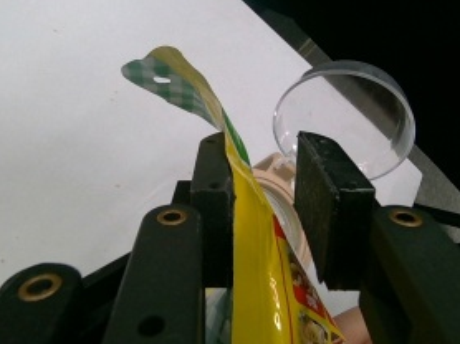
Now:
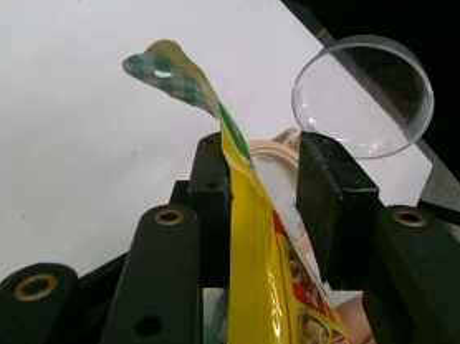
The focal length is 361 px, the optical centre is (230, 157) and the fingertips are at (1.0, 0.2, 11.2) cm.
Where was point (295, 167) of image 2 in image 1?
[281, 194]
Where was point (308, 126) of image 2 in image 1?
[292, 151]
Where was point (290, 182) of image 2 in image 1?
[277, 209]
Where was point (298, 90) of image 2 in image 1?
[279, 117]
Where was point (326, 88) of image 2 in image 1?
[309, 114]
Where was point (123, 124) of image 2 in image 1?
[113, 150]
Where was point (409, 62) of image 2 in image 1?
[388, 88]
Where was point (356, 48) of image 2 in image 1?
[335, 75]
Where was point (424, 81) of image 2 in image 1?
[404, 106]
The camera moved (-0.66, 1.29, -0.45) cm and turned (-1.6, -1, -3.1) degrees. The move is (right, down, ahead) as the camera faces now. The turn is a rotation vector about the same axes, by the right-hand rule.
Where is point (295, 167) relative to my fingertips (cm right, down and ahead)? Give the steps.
Match in image 1: (281, 194)
Lens distortion: small
With the camera's turn undone = (281, 194) rotated by (1.6, 1, 3.1) degrees = (285, 187)
Shift in y = 187 - 167 = 20 px
Pixels from centre = 187 - 157 = 30 px
Depth = (focal length * move down - pixels from centre * move ahead) / shift = (361 * 1.29 - 30 * (-0.45)) / 20 = (465.69 - (-13.5)) / 20 = 479.19 / 20 = 24.0 cm
Right of the camera = (x - centre x) * depth / focal length = (295 - 230) * 24.0 / 361 = 4.3 cm
Down from the camera = (y - centre y) * depth / focal length = (167 - 157) * 24.0 / 361 = 0.7 cm
From the fingertips = (right, down, depth) - fingertips = (4.3, 0.7, 24.0) - (1.0, 0.2, 11.2) = (3.3, 0.5, 12.8) cm
If I closed now, would that point be between the fingertips? no
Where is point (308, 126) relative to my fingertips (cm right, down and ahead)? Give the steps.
Match in image 1: (292, 151)
Lens distortion: small, but the shift is too small to rely on once the turn is undone
Depth by eye ~ 23.7 cm
Right of the camera = (x - centre x) * depth / focal length = (308 - 230) * 23.7 / 361 = 5.1 cm
Down from the camera = (y - centre y) * depth / focal length = (126 - 157) * 23.7 / 361 = -2.0 cm
From the fingertips = (right, down, depth) - fingertips = (5.1, -2.0, 23.7) - (1.0, 0.2, 11.2) = (4.1, -2.2, 12.5) cm
If I closed now, would that point be between the fingertips? no
